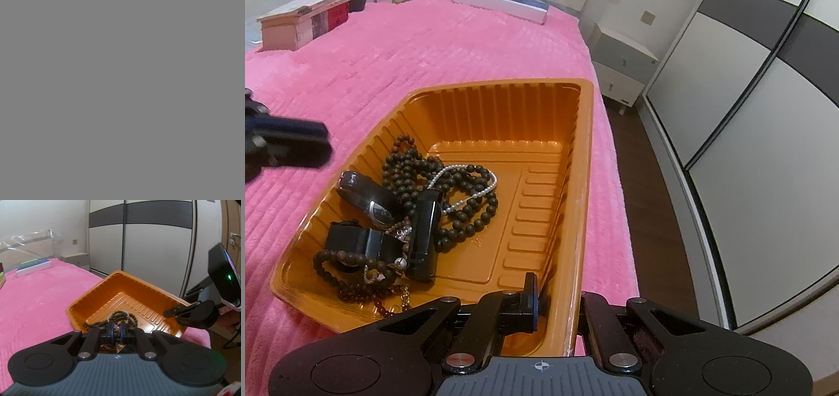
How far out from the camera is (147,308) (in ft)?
0.94

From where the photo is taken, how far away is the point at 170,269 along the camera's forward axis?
3.459 ft

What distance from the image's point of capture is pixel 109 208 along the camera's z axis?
4.130 feet

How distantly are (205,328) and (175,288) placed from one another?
1.08m

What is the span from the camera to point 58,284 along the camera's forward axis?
0.52 meters

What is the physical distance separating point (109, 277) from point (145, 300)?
126mm

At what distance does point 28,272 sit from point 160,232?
1284 millimetres

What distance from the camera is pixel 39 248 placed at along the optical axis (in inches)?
49.37

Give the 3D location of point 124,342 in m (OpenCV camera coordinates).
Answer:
(0.006, 0.043, 0.097)

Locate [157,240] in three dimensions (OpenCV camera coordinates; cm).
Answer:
(41.1, -58.0, 102.6)

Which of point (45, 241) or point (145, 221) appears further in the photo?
point (45, 241)

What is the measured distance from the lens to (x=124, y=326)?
117 millimetres

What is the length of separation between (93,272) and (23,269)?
1.37 meters

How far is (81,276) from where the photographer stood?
0.62 metres

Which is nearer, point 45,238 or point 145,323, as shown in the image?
point 145,323

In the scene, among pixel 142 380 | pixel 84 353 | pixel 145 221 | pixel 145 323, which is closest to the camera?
pixel 142 380

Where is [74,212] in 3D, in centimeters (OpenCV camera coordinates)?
(-74.7, -142.7, 142.5)

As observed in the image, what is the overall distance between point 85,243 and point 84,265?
0.52m

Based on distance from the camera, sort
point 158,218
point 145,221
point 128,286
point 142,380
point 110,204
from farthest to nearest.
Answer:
1. point 110,204
2. point 145,221
3. point 158,218
4. point 128,286
5. point 142,380

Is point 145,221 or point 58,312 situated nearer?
point 58,312

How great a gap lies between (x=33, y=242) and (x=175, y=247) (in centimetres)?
183.9

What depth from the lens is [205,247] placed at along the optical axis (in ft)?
2.30

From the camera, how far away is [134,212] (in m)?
1.05
